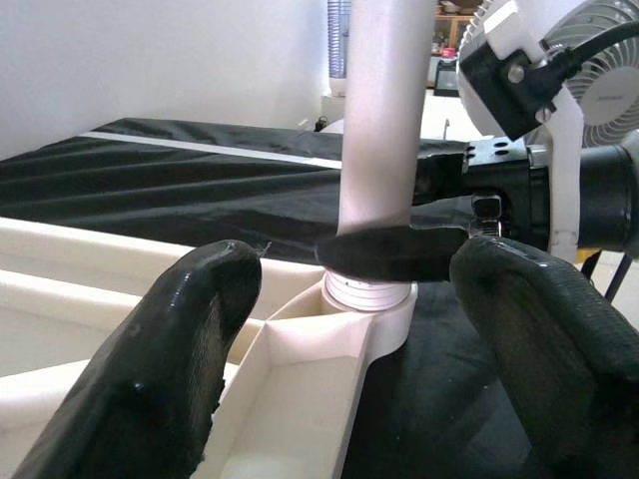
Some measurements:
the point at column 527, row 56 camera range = 14 cm
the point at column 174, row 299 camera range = 7 cm
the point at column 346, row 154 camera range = 19 cm
